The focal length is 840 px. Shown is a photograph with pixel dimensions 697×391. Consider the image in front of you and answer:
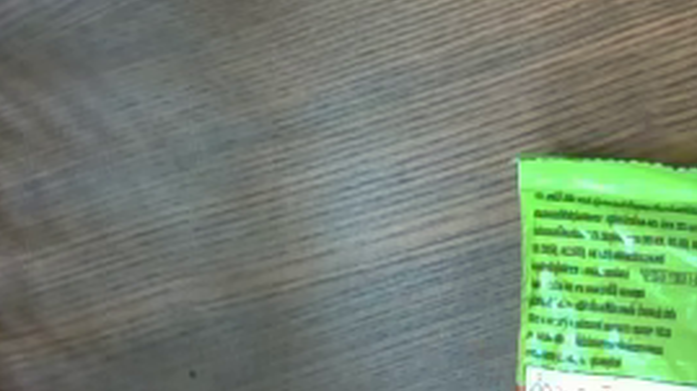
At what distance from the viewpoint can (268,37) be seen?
0.894ft

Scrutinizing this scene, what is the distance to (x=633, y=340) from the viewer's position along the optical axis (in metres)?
0.21

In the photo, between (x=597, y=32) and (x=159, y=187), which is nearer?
(x=597, y=32)

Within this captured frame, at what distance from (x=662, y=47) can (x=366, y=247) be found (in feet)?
0.36

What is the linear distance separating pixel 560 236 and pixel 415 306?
0.198ft

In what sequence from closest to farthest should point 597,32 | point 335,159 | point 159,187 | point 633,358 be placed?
1. point 633,358
2. point 597,32
3. point 335,159
4. point 159,187

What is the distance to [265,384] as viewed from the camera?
283 millimetres

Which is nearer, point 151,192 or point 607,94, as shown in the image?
point 607,94

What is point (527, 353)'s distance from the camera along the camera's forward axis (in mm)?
228

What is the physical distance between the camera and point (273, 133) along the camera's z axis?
0.28 meters

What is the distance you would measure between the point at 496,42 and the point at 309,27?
0.06 metres

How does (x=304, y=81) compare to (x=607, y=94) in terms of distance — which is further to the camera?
(x=304, y=81)

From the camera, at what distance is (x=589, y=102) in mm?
241

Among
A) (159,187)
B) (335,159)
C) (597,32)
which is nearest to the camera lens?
(597,32)

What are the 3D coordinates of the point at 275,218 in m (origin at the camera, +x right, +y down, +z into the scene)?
(-0.022, 0.008, 0.277)

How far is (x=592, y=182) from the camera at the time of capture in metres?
0.22

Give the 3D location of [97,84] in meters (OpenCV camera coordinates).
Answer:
(-0.078, -0.035, 0.293)

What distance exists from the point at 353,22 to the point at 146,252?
102 mm

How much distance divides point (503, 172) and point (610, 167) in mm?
41

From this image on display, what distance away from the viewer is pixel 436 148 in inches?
10.14

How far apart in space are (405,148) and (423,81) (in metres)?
0.02

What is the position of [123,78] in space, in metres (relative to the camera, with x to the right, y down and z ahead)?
(-0.070, -0.037, 0.290)

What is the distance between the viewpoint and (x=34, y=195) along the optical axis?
304mm
